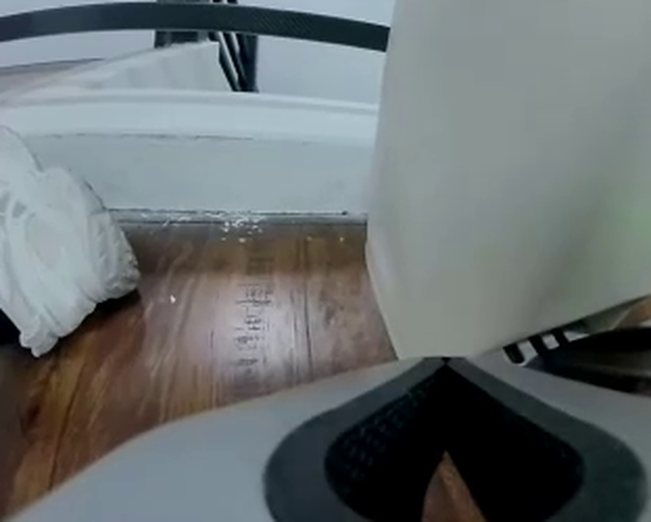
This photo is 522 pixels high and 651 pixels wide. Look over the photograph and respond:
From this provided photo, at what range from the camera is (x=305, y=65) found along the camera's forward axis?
2.37 metres

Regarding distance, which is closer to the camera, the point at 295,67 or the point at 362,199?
the point at 362,199

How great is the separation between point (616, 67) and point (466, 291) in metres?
0.12

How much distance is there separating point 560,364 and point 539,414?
127mm

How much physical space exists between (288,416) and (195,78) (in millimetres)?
1591

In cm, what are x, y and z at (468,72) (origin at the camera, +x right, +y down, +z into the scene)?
(6.1, -8.6, 11.6)

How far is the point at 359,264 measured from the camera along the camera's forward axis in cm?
32.0

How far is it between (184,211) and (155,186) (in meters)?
0.04

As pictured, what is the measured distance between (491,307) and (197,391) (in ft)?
0.64

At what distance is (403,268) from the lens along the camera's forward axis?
0.21 m

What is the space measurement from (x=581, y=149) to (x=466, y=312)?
98 mm

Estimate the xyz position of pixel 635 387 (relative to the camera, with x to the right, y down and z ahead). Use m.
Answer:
(0.141, 0.072, 0.103)

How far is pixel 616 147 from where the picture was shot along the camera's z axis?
0.216 feet

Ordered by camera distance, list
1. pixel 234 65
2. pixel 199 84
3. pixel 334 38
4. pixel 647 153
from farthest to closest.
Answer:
pixel 234 65
pixel 199 84
pixel 334 38
pixel 647 153

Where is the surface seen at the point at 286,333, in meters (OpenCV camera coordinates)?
(-0.031, 0.056, 0.258)

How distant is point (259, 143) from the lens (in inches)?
12.86

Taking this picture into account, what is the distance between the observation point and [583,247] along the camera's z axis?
0.09 m

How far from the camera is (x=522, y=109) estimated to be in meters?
0.09

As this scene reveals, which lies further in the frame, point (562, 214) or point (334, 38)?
point (334, 38)

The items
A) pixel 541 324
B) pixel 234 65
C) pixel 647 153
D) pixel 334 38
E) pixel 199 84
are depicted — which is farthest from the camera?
pixel 234 65

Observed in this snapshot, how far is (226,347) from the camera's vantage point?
24.8 cm

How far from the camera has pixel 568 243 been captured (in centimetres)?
9.3

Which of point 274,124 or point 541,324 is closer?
point 541,324
